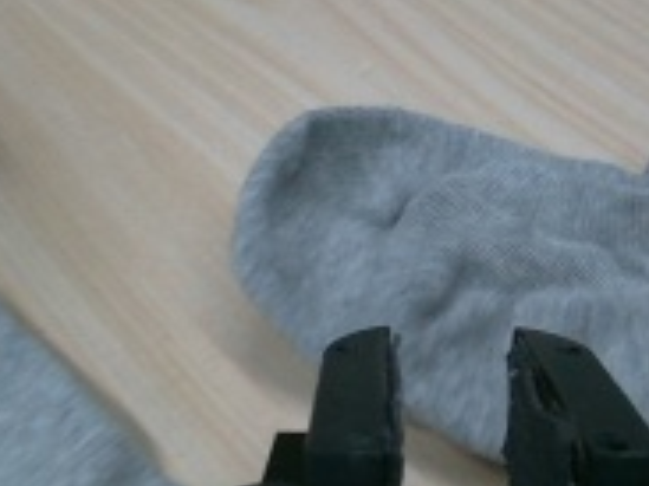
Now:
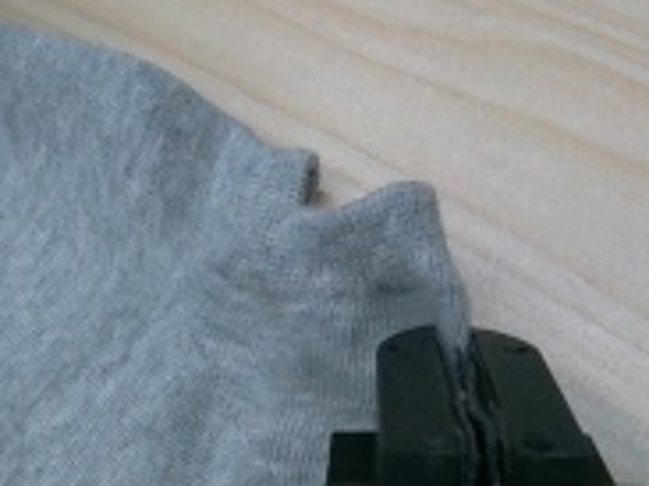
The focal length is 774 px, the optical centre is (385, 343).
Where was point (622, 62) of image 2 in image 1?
out of view
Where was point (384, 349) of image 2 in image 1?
on the gripper
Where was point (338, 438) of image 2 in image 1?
on the gripper
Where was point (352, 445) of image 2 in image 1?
on the gripper
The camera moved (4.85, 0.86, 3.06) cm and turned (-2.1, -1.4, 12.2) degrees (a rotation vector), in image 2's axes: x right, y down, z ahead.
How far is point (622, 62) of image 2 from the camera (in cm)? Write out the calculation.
In image 1: out of view, so can't triangulate
Depth ≈ 14.6 cm
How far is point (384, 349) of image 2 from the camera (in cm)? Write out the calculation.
In image 1: it moves with the camera, so can't triangulate
Depth ≈ 9.4 cm
